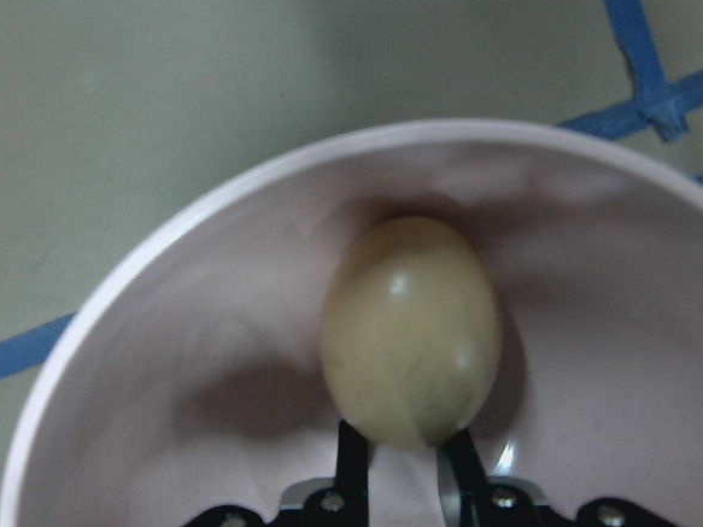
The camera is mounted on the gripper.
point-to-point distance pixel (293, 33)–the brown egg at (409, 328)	3.4 inches
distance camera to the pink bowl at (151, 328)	6.1 inches
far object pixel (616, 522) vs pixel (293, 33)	Pixel (293, 33)
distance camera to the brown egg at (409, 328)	5.5 inches
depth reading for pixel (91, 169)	6.1 inches
